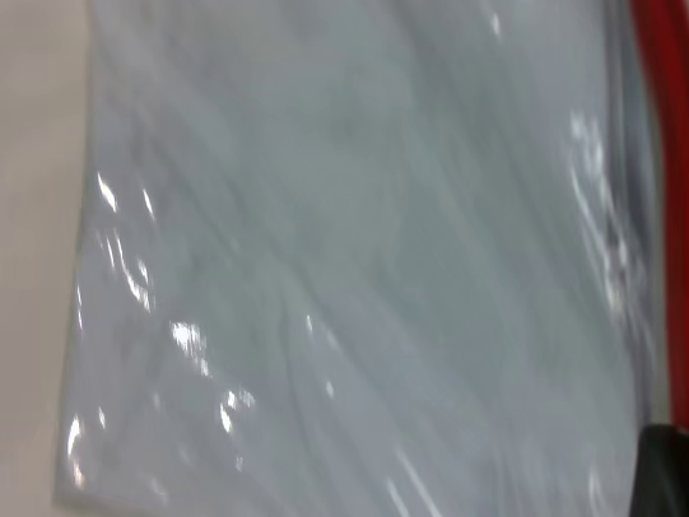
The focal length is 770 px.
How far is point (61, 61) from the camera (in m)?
0.272
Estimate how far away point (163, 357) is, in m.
0.267
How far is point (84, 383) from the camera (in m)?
0.277
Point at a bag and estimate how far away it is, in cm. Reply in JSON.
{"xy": [357, 282], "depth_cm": 24.7}
